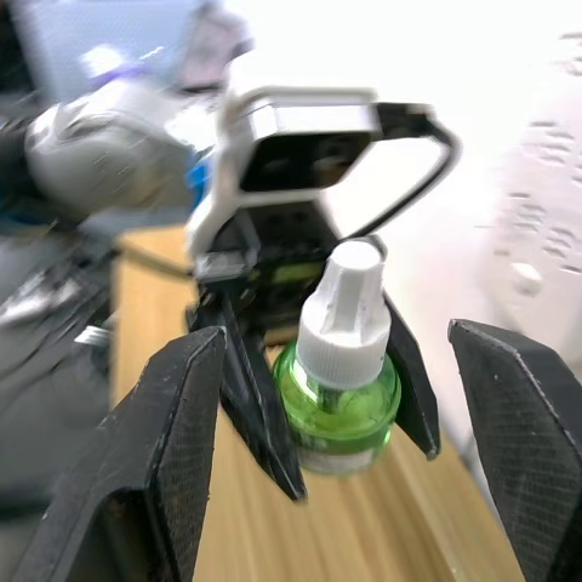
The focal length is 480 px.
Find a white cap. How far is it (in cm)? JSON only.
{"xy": [346, 318], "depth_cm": 12.6}
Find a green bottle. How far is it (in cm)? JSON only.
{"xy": [336, 376], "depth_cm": 13.3}
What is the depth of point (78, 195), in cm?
25.2
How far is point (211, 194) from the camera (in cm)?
18.7
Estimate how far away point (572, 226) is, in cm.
23.4
